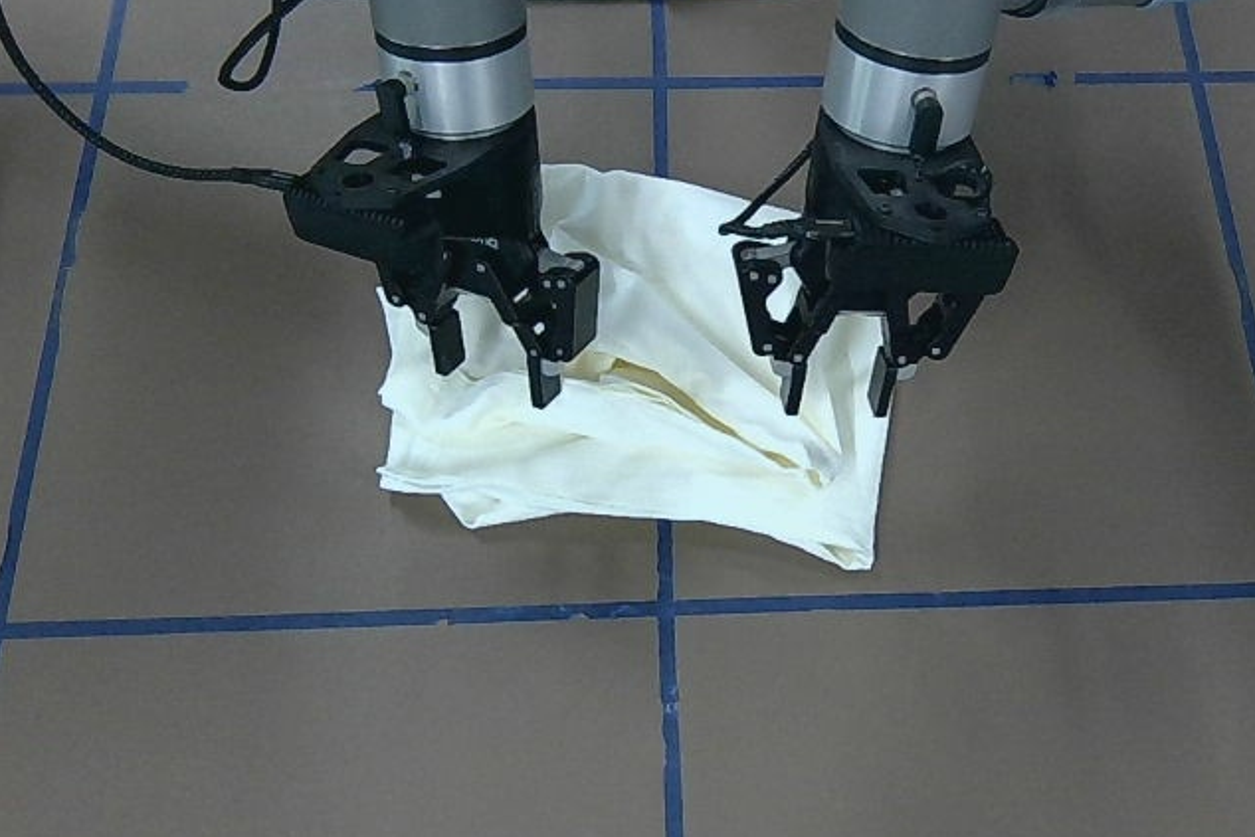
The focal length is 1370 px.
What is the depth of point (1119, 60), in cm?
102.3
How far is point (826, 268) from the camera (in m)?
0.71
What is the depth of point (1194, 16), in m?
1.05
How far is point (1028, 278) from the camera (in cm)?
94.6
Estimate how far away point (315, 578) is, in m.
0.83
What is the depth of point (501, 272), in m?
0.75
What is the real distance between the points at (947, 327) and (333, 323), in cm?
41.4
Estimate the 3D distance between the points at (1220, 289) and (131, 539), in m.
0.73
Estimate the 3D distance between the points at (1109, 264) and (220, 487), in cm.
61.0
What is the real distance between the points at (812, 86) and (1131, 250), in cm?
26.0
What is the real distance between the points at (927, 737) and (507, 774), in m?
0.25
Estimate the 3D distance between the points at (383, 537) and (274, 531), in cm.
6.8
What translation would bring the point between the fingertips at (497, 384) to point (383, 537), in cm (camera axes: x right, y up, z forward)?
-7.5, -9.3, 2.3
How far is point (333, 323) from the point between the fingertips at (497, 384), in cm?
15.3
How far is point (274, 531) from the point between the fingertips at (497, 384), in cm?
17.1
